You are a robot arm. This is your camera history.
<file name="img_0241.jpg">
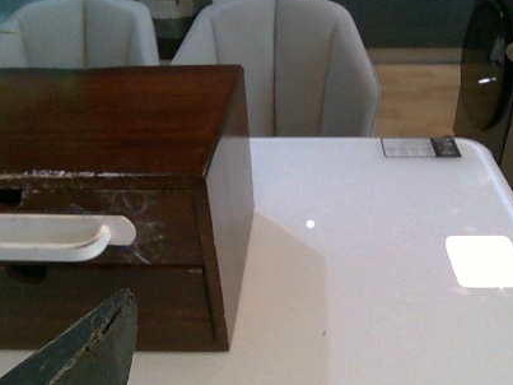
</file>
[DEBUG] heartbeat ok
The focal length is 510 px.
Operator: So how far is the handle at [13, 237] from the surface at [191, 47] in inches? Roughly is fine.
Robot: 33 in
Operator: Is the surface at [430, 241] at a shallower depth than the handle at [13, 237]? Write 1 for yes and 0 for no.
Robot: 0
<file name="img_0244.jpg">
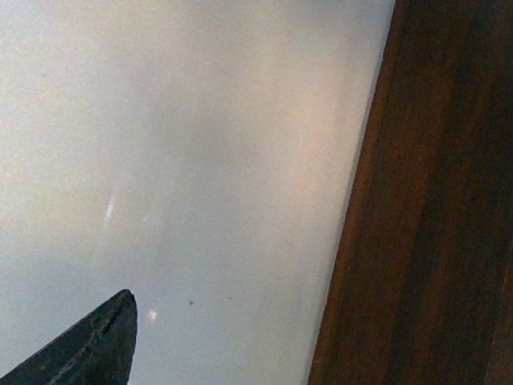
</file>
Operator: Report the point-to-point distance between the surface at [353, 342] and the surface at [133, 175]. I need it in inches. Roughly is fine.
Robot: 5 in
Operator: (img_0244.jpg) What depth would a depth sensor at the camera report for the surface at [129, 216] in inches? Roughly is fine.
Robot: 8 in
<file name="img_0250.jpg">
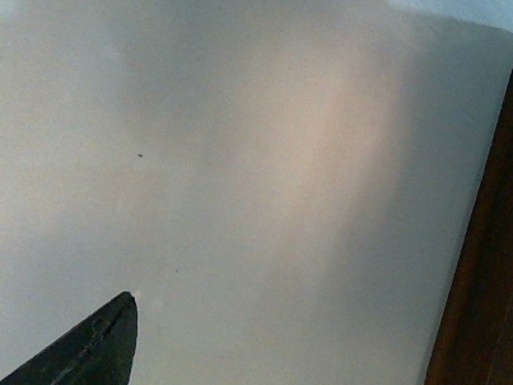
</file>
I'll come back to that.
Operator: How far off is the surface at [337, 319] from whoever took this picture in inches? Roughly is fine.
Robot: 9 in
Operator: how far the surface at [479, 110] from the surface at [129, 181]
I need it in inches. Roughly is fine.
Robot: 8 in
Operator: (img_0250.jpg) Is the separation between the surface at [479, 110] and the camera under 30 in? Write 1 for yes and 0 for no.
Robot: 1
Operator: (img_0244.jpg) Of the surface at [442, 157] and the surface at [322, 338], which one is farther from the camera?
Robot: The surface at [322, 338]
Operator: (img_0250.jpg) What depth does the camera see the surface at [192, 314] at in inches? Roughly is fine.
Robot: 8 in
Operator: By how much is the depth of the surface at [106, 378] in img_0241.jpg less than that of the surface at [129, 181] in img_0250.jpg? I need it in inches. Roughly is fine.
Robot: 4 in
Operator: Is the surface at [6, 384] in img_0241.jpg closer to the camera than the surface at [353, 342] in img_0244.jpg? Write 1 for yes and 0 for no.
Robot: 1
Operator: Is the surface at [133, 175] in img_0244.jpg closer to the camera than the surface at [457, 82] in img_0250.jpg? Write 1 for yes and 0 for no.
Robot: 1
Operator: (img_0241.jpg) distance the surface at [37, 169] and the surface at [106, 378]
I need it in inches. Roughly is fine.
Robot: 15 in
